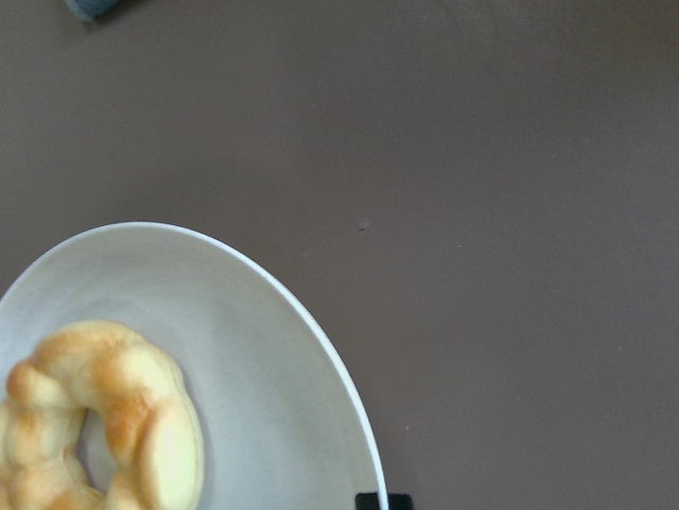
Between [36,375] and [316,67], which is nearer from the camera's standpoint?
[36,375]

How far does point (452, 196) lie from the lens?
217mm

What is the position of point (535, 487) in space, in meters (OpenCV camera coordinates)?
(0.081, 0.097, 0.203)

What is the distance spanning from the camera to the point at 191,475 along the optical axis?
188 mm

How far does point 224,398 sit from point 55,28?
245mm

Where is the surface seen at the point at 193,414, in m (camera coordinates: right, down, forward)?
(-0.060, 0.066, 0.200)

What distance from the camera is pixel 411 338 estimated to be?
0.732 feet

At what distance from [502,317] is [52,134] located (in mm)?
273

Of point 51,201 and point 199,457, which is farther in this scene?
point 51,201

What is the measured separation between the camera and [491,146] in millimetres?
211

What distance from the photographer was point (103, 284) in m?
0.21

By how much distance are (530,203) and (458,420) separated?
99mm

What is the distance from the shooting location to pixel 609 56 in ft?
0.65

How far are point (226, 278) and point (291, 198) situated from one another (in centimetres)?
6.2

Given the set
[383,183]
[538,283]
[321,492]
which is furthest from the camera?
[383,183]

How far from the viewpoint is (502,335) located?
0.21 metres

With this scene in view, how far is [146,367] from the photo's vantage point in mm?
196

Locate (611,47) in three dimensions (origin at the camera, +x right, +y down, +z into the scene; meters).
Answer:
(0.109, -0.083, 0.197)

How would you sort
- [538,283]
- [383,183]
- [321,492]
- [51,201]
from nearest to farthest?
[321,492] → [538,283] → [383,183] → [51,201]

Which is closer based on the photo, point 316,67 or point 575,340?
point 575,340

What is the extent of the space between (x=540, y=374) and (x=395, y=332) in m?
0.06

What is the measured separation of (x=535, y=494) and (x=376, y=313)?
0.326 feet

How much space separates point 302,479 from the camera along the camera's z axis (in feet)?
0.62
